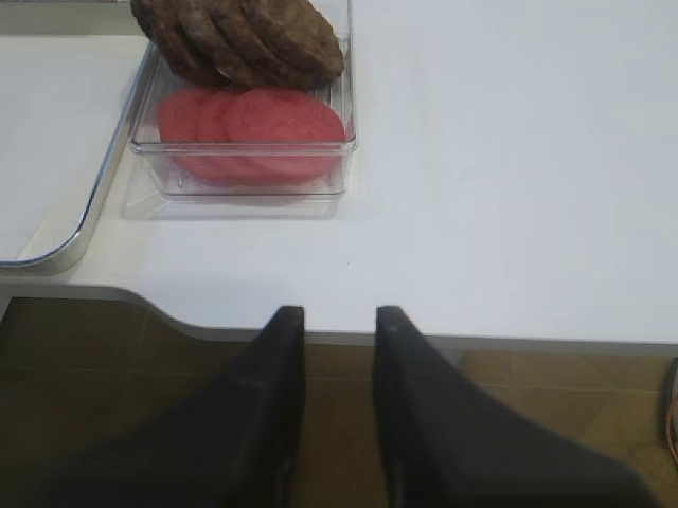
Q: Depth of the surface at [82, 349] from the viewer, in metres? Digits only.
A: 1.088
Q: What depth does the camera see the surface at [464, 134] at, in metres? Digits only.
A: 0.371
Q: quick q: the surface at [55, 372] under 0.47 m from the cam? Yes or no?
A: No
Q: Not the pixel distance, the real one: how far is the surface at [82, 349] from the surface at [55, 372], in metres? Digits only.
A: 0.062
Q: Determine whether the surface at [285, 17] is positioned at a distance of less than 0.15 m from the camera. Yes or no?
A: No
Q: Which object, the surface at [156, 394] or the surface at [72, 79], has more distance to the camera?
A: surface at [156, 394]
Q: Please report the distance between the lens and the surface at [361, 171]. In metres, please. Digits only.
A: 0.349
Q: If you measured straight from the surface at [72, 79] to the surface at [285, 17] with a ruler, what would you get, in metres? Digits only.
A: 0.176
